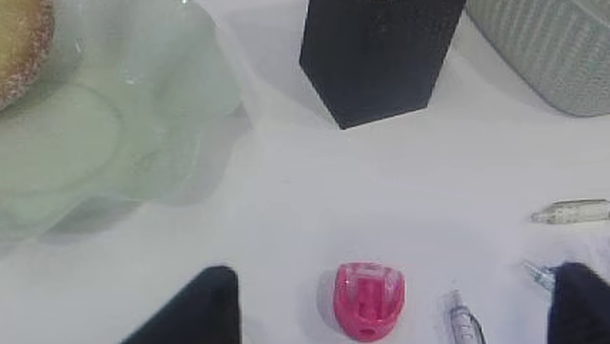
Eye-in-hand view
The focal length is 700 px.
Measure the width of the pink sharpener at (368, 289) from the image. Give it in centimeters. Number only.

3.7

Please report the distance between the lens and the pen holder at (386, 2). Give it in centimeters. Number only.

39.9

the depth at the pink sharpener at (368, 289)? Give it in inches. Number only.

14.6

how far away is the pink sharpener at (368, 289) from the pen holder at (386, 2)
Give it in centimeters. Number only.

16.0

